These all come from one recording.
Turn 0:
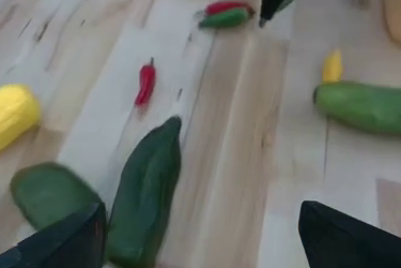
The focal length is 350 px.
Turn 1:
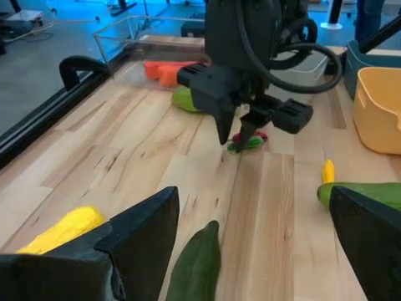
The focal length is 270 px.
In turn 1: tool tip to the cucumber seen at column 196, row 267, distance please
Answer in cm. The cucumber seen at column 196, row 267 sits 16.1 centimeters from the gripper's fingertips.
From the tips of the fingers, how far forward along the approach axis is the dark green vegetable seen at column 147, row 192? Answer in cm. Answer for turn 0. Along the tool axis, the dark green vegetable seen at column 147, row 192 sits beyond the tool tip by 12.6 centimeters.
